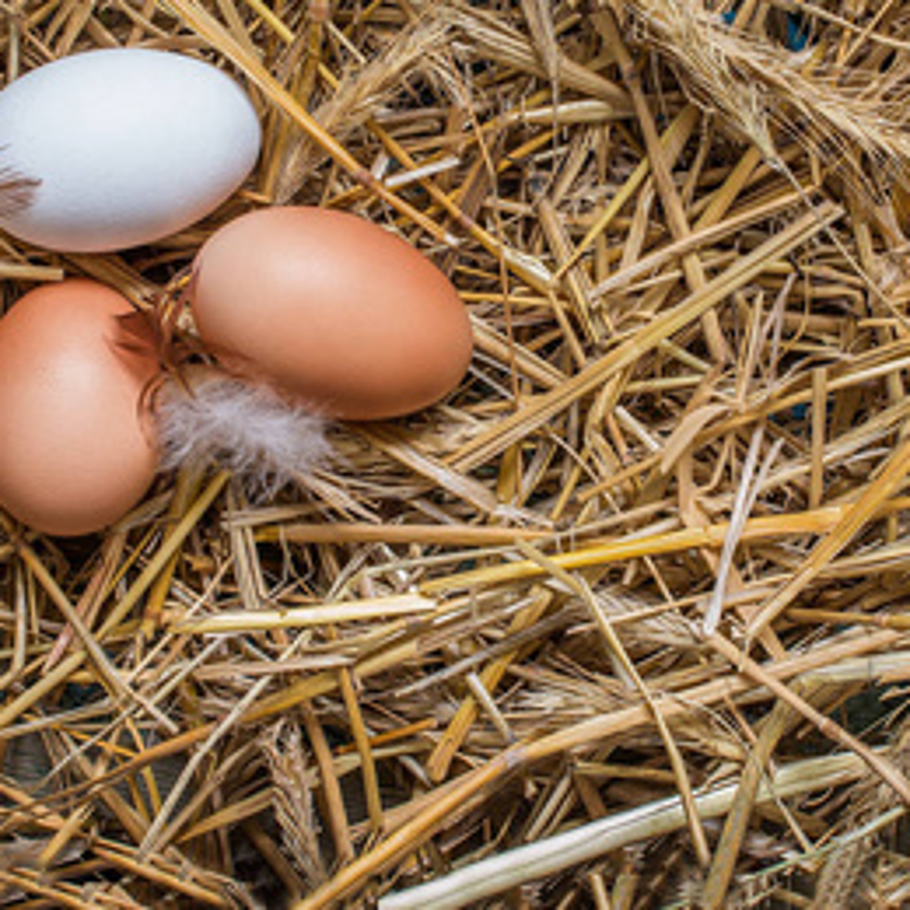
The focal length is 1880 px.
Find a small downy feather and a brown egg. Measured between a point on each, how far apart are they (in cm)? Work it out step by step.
Small downy feather: at (239, 432), depth ≈ 37.7 cm
Brown egg: at (330, 313), depth ≈ 36.8 cm
Gap across the image ≈ 3.0 cm
Depth gap = 37.7 - 36.8 = 0.9 cm
Total distance = √(gap across the image² + depth gap²) = √(3.0² + 0.9²) = 3.1 cm
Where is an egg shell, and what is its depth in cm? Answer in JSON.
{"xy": [117, 148], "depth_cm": 36.5}
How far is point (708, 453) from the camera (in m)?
0.401
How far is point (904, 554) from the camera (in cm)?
38.1
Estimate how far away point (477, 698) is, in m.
0.385
